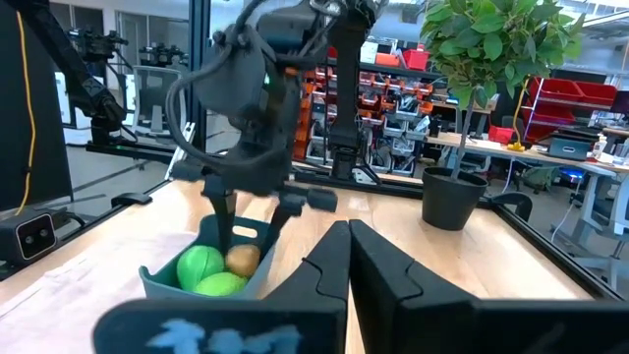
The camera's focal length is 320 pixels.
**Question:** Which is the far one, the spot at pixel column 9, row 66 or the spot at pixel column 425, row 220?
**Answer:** Farther: the spot at pixel column 9, row 66

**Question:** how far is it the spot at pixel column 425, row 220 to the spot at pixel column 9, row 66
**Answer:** Around 2.38 m.

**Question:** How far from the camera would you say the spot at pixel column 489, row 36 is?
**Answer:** About 0.44 m.

